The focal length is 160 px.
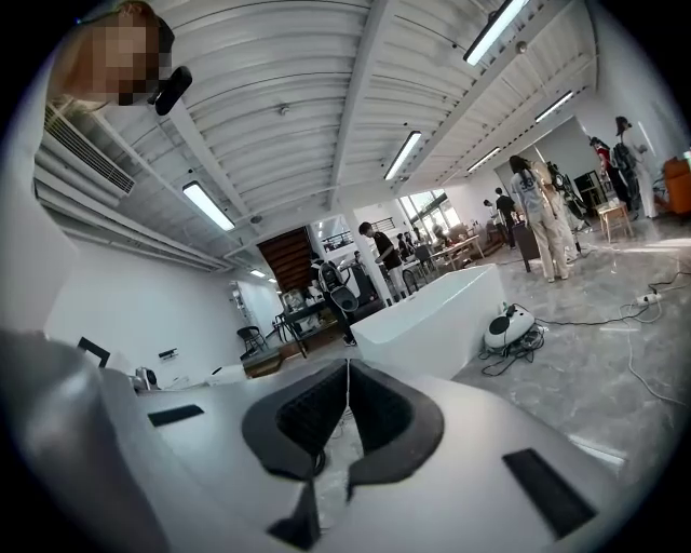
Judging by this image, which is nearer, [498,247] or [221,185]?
[221,185]

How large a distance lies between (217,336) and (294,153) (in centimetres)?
355.3

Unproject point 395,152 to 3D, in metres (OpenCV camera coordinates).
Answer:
(0.935, -2.403, 2.633)

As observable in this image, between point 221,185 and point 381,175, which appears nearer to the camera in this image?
point 221,185

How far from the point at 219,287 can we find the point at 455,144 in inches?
261.23

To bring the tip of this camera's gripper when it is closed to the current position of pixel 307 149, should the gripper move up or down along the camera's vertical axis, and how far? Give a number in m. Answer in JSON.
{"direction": "up", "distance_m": 1.857}

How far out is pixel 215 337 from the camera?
259.1cm

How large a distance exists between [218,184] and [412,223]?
16.391 ft

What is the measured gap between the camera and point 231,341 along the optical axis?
10.121 ft

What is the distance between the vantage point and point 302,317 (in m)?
2.90

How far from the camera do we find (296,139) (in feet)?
5.54

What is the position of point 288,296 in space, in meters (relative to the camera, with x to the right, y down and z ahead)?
(-1.596, 0.530, 4.290)

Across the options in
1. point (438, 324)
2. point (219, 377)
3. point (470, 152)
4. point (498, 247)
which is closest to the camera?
point (438, 324)

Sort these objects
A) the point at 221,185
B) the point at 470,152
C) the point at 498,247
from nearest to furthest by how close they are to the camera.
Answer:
the point at 221,185, the point at 470,152, the point at 498,247

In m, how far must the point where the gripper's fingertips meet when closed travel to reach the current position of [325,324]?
3.37

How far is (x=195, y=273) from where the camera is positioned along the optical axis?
2722 millimetres

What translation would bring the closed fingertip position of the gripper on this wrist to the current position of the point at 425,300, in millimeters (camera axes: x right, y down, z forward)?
(721, 162, 1281)

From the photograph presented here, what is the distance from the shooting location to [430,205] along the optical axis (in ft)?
15.13

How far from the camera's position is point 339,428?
3.160ft

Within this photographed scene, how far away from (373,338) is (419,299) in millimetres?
702

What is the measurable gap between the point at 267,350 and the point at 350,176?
414.2 centimetres

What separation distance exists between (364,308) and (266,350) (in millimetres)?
2502

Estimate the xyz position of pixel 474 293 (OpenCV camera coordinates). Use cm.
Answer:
(104.1, 13.2, 113.3)

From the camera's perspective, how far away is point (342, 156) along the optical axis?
2.08 meters

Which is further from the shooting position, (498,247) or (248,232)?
(498,247)

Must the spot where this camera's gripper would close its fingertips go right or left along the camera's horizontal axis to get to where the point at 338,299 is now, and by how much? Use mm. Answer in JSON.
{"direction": "left", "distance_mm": 126}

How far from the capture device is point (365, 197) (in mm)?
3980
